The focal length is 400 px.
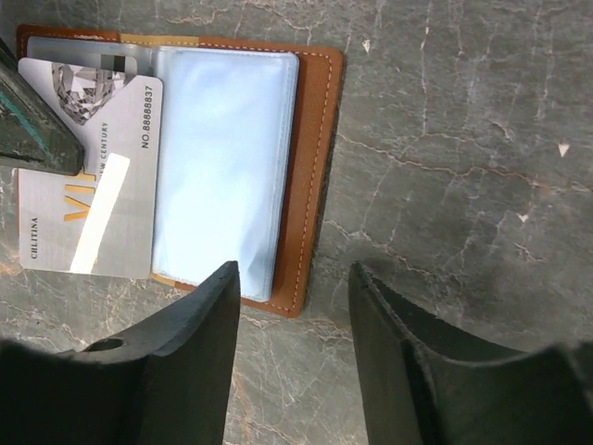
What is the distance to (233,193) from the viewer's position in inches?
6.13

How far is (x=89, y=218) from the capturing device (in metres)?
0.173

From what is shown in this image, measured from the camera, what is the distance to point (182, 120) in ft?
0.526

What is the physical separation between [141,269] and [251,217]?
6.1cm

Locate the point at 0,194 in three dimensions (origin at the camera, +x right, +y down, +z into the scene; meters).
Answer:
(-0.163, -0.016, 0.219)

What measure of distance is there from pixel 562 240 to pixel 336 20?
10.6 cm

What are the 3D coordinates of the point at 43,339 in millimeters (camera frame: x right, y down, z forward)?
(-143, 66, 224)

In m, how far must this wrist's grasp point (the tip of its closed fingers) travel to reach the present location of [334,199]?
0.030

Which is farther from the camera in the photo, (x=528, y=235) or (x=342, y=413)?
(x=342, y=413)

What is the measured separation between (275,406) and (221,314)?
0.085 m

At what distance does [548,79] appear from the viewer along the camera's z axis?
0.123 metres

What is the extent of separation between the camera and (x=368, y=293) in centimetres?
11.0

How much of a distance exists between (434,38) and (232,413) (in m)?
0.175

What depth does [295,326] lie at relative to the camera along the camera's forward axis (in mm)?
166

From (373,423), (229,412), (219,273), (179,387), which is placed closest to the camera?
(179,387)

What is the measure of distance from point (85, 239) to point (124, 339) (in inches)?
4.57

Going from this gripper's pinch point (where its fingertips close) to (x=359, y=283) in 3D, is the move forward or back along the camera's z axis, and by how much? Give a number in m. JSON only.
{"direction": "back", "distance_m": 0.026}

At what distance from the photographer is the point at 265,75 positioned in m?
0.148

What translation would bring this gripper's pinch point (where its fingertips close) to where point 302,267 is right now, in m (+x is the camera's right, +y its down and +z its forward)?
(0.003, 0.001, 0.010)

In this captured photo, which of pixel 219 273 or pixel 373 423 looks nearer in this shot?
pixel 373 423

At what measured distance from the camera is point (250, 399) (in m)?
0.179

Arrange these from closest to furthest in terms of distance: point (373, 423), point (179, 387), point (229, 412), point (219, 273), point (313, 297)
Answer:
point (179, 387), point (373, 423), point (219, 273), point (313, 297), point (229, 412)

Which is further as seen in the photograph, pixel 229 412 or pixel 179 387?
pixel 229 412

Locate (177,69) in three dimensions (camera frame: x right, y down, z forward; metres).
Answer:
(-0.047, -0.061, 0.159)

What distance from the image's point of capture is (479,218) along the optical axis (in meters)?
0.135

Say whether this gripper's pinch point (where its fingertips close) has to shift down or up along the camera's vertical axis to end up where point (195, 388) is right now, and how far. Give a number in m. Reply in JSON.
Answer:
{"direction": "down", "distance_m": 0.018}
